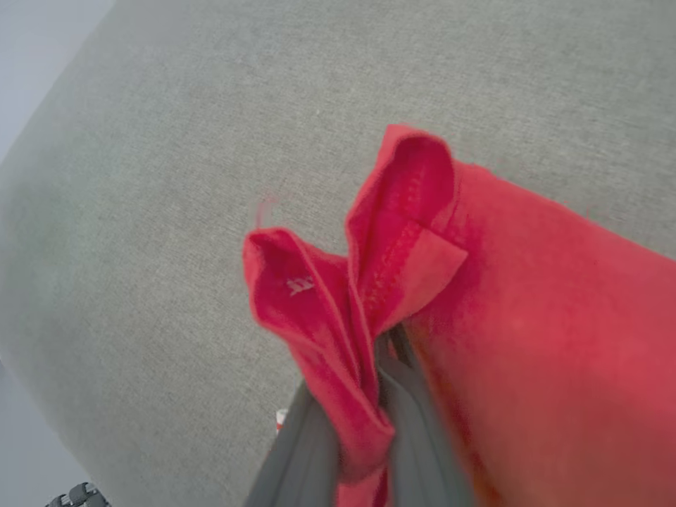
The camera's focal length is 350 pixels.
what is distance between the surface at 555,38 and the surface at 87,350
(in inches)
Approx. 14 inches
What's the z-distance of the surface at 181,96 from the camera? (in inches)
Approx. 11 inches
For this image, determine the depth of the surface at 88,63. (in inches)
Approx. 15 inches
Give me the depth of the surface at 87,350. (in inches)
Approx. 10 inches
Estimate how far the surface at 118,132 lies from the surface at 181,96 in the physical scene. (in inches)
Approx. 3 inches
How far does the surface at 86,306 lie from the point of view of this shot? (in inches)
Approx. 10 inches
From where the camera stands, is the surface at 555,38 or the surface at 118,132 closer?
The surface at 555,38
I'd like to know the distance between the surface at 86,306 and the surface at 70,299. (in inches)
Approx. 1 inch
